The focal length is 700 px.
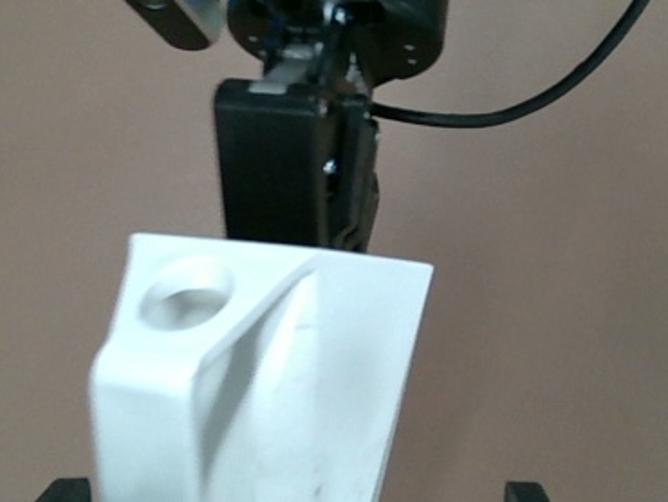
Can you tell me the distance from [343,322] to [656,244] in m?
0.63

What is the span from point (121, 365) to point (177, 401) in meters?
0.01

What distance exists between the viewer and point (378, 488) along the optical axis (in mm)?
148

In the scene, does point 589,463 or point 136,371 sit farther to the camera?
point 589,463

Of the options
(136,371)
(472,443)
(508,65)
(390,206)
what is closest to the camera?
(136,371)

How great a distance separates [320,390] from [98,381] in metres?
0.04

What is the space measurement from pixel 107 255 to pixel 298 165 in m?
0.51

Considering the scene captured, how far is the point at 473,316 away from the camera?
63.4cm

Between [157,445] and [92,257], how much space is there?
529 millimetres

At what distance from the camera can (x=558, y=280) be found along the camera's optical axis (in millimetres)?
654

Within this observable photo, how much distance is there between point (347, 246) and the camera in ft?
0.54

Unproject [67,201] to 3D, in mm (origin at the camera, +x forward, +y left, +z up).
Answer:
(624, 237, 44)

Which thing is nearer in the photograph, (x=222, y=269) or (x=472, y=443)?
(x=222, y=269)

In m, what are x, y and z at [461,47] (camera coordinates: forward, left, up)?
(0.721, -0.131, 0.209)

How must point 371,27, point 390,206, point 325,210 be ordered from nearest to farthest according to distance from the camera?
point 325,210
point 371,27
point 390,206

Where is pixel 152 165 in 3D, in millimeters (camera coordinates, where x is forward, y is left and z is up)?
(643, 166, 78)

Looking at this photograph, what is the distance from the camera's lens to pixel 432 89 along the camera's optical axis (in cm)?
70.1

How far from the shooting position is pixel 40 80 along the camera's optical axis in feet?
2.15

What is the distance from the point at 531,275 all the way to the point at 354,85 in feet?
1.70

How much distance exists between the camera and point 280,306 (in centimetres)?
12.4

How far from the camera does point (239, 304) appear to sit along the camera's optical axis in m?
0.12

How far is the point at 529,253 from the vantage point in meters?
0.66

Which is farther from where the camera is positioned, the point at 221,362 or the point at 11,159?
the point at 11,159
